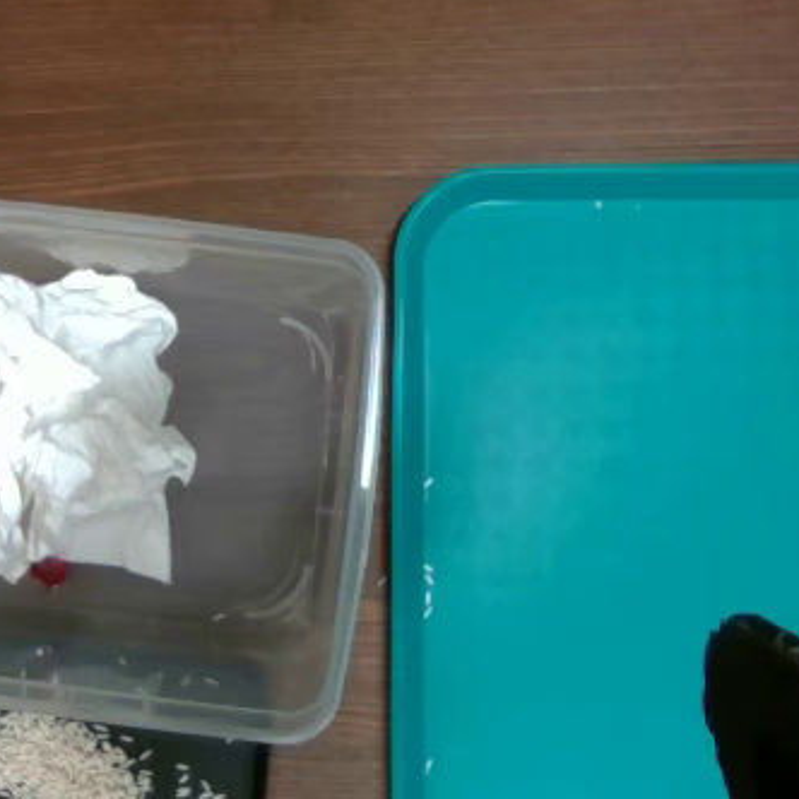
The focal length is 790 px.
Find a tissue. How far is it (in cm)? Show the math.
Pixel: (58, 342)
Edge pixels: (61, 280), (61, 557)
Apparent size = 557 - 280 = 277 px
True size: about 12.5 cm
Distance = focal length * true size / apparent size = 790 * 12.5 / 277 = 35.6 cm
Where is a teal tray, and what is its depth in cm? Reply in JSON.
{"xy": [679, 330], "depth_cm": 38.5}
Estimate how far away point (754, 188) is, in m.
0.387
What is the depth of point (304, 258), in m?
0.295
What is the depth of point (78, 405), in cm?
33.3
